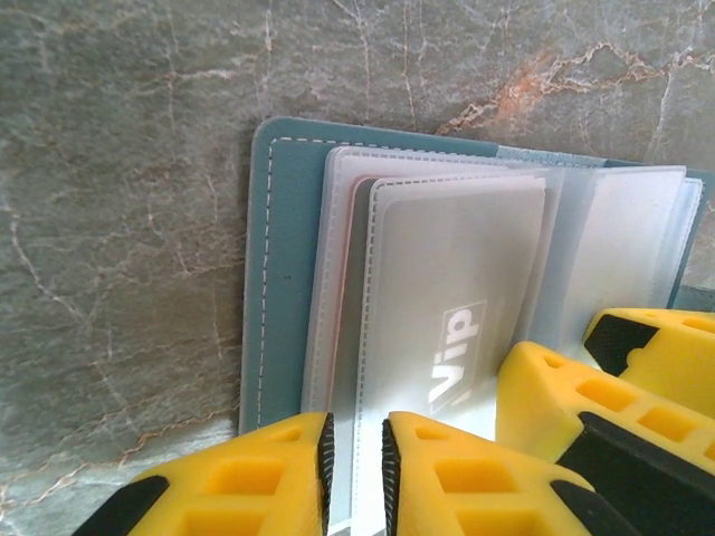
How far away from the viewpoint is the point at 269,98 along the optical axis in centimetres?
7.9

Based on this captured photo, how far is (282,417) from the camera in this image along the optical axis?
0.10 m

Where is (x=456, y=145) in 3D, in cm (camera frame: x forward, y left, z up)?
(9.9, -2.3, 2.8)

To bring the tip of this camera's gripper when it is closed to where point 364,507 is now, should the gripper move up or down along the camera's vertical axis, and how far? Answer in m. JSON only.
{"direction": "down", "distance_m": 0.027}

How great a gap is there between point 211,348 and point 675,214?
0.15 meters

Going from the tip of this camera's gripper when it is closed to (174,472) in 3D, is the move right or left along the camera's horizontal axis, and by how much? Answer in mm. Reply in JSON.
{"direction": "left", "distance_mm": 28}

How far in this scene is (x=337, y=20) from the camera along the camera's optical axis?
0.263 ft

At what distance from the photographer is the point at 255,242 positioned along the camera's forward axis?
0.08 meters

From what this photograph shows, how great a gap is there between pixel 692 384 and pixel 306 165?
4.92 inches

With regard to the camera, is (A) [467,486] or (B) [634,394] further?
(B) [634,394]

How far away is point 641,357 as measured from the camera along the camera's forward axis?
0.442 feet

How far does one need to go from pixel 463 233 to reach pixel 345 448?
57 millimetres

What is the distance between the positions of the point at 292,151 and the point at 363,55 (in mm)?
24

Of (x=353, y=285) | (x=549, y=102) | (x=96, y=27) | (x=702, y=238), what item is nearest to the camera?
(x=96, y=27)

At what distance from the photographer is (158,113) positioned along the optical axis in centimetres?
7.2

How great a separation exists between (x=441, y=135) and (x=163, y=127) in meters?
0.06

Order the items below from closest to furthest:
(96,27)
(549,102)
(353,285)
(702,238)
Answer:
(96,27)
(353,285)
(549,102)
(702,238)

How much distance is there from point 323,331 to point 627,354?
0.346 ft

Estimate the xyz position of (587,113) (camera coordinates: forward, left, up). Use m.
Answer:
(0.119, -0.064, 0.043)

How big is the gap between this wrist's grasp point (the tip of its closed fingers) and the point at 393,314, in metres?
0.03

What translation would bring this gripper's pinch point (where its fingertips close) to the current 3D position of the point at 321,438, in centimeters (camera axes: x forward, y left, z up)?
(-1.4, 0.7, 0.4)

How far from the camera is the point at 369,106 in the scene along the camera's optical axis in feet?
0.29

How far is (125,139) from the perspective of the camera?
0.07 m

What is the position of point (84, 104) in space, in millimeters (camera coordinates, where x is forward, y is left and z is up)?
(67, 41, 25)

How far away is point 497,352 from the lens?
0.394ft

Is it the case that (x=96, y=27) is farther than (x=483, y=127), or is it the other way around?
(x=483, y=127)

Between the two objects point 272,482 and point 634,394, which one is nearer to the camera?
point 272,482
